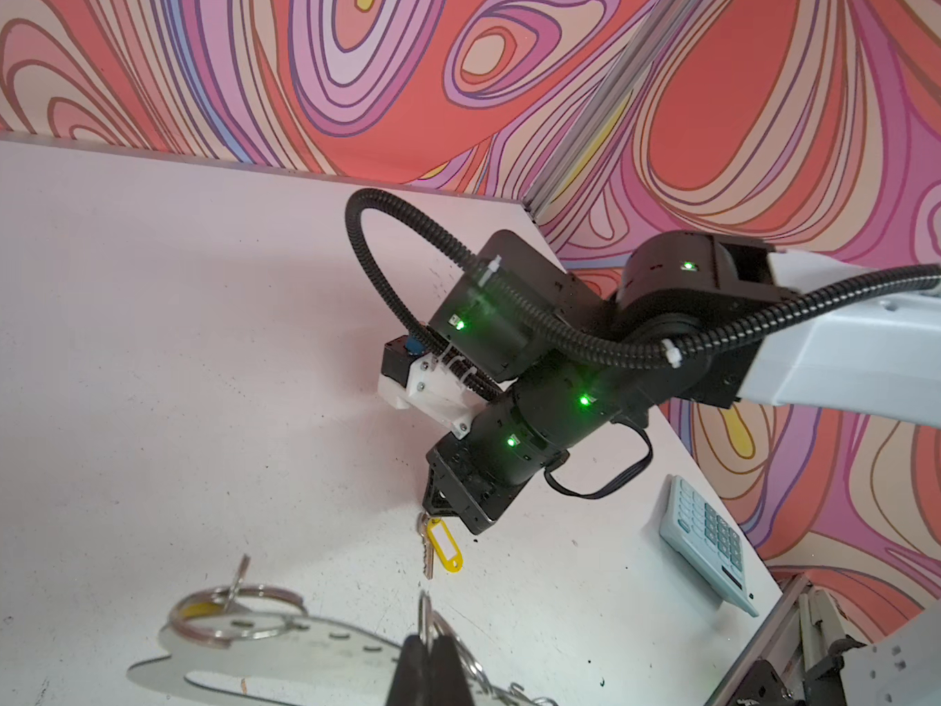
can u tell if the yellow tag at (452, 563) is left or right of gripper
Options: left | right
right
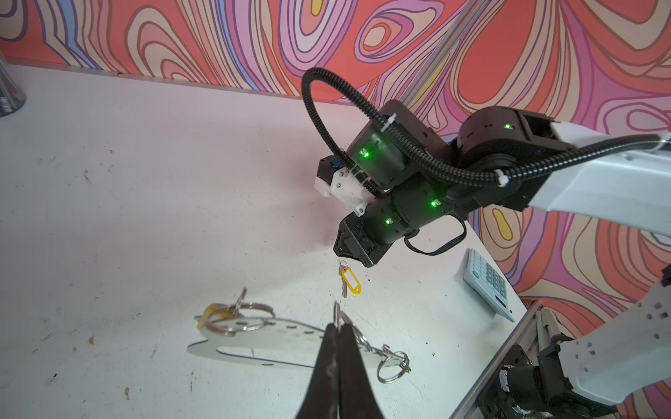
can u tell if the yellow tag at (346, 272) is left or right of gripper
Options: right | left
right
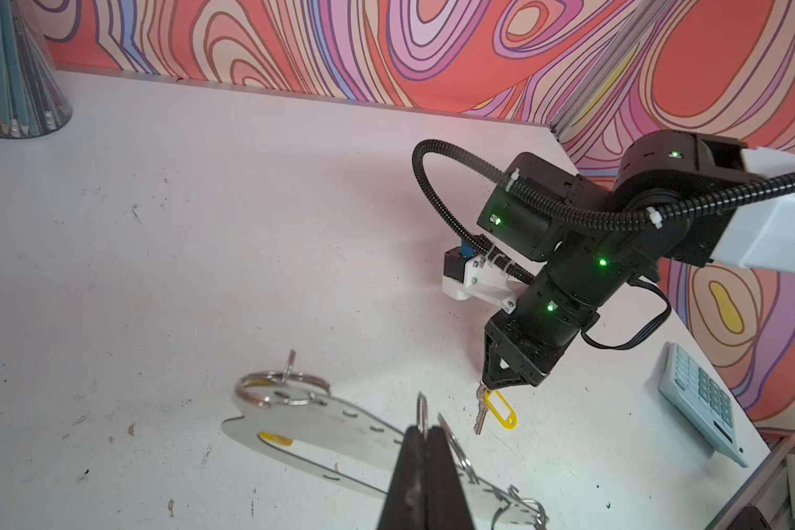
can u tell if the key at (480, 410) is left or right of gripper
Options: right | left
right
